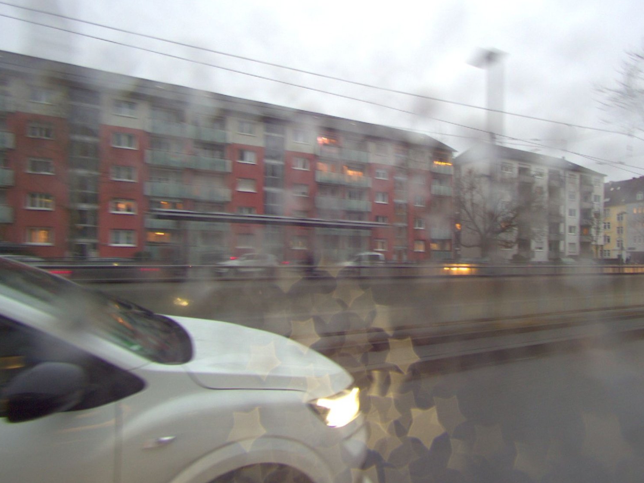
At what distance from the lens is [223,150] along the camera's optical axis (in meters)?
40.9

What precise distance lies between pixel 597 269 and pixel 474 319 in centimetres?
342

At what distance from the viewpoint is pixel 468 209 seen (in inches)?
2423

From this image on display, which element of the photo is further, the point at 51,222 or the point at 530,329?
the point at 51,222

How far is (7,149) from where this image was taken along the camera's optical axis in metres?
33.0

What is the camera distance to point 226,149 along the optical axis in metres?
40.5

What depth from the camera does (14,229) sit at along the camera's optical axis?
33.1 meters

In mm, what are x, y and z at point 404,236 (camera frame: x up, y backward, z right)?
(565, -50681, 9946)

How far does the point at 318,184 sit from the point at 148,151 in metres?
17.1

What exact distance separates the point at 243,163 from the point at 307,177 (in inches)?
270

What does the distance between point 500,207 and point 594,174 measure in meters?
24.5

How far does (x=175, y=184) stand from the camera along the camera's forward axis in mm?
38122

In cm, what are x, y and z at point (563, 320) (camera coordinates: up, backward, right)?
(-137, -742, 437)

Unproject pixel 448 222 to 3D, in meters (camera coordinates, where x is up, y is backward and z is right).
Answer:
(2.28, -53.49, 16.19)

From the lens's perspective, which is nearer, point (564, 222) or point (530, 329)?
point (530, 329)

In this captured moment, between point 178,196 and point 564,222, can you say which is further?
point 564,222

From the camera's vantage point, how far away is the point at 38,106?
4.48 meters

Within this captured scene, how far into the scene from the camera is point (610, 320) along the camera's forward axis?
775 cm

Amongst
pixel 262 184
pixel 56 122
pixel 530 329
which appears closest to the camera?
pixel 530 329

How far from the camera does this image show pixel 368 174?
4762cm

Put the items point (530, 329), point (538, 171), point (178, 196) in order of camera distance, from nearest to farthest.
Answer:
point (530, 329)
point (178, 196)
point (538, 171)

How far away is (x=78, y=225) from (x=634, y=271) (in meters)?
39.9

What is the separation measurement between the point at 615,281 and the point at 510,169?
56.0m
